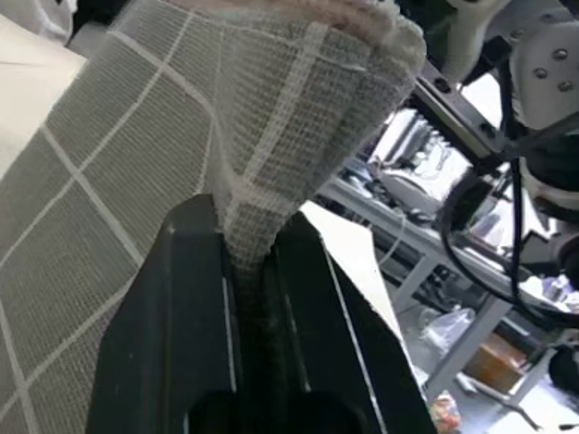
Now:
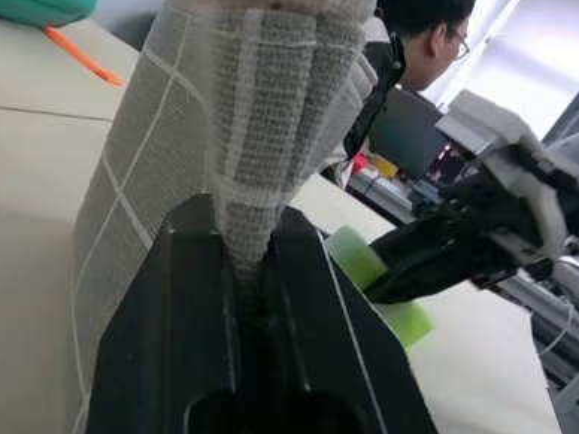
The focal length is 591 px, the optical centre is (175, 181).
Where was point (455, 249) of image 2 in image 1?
hidden
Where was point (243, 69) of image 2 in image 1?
moved
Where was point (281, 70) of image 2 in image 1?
moved
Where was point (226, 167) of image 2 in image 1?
moved
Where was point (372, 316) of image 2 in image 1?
on the gripper
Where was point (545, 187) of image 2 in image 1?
hidden
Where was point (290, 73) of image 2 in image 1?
moved
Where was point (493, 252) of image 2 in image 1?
hidden
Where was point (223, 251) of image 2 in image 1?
on the gripper
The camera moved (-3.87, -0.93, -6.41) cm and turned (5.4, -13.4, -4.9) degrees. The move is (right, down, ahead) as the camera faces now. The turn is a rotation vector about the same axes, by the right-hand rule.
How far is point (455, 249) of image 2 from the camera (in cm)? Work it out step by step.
In image 1: hidden, so can't triangulate
Estimated depth ≈ 31.6 cm
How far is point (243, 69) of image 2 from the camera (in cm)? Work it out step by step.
In image 1: it moved, so can't triangulate
Estimated depth ≈ 6.8 cm
